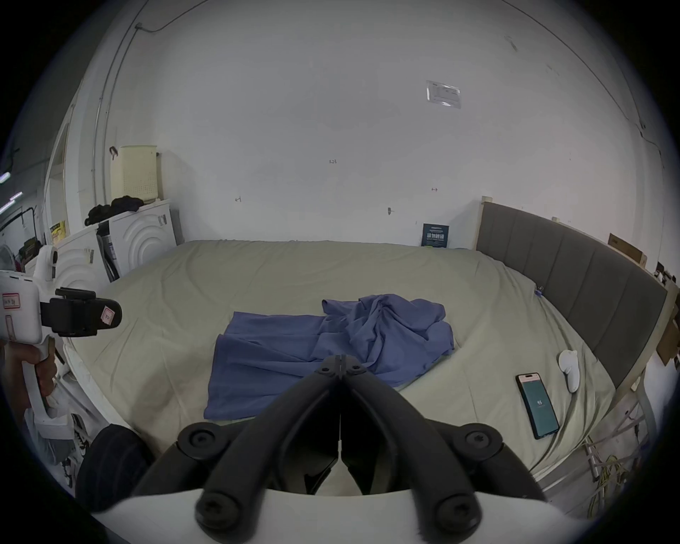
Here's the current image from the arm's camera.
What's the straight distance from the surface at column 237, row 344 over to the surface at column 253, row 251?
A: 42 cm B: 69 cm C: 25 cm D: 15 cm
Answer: B
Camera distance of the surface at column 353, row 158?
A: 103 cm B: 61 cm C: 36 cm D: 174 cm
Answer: A
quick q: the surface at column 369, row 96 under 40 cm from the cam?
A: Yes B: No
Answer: B
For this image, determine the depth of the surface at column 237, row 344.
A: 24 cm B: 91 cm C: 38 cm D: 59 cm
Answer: C
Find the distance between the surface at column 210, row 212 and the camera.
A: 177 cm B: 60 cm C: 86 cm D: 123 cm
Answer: D
